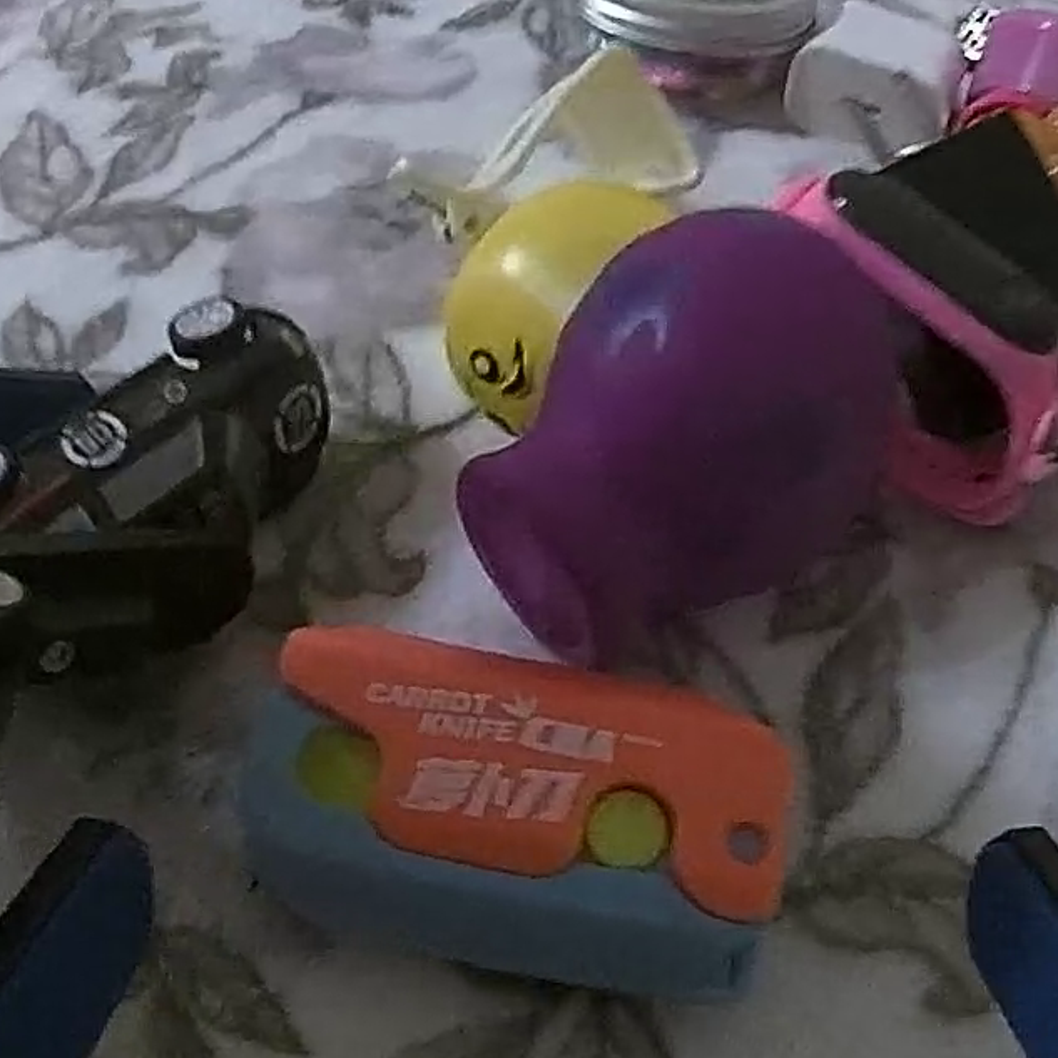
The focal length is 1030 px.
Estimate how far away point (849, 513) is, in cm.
14.8
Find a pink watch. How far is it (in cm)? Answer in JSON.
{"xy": [983, 422], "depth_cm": 16.6}
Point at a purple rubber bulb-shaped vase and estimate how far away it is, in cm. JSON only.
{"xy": [722, 391], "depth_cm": 12.9}
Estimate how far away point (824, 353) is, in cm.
13.1
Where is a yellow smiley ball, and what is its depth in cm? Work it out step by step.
Position in the image: (510, 301)
Edge pixels: (463, 388), (606, 182)
Size in the image = sqrt((606 - 463)**2 + (388 - 182)**2) = 251 px
Physical size ~ 4.0 cm
Distance from the camera = focal length * physical size / size in the image = 1030 * 4.0 / 251 = 16.4 cm
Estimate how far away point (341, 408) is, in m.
0.19
